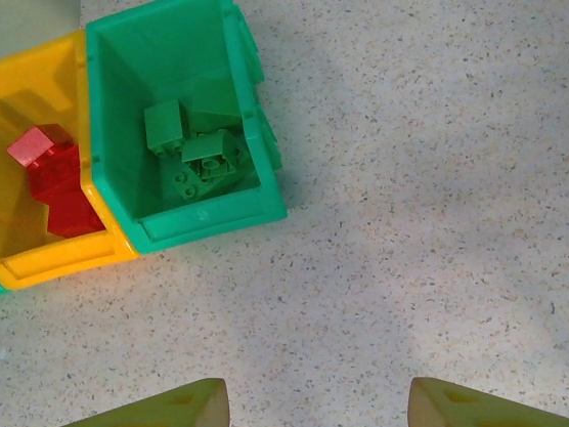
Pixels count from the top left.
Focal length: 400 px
How far must I translate sideways so my jaws align with the orange-yellow container at [36, 86]?
[A] right by 24.1 centimetres [B] left by 24.1 centimetres
B

How far away along the pointing direction is the orange-yellow container at [36, 86] from the gripper fingertips?
[A] 58.2 centimetres [B] 112.5 centimetres [C] 30.1 centimetres
C

Robot, how far up or down in your own frame do you need to shift to line up with the orange-yellow container at [36, 86]?
[A] down by 4.7 centimetres [B] up by 4.7 centimetres
B

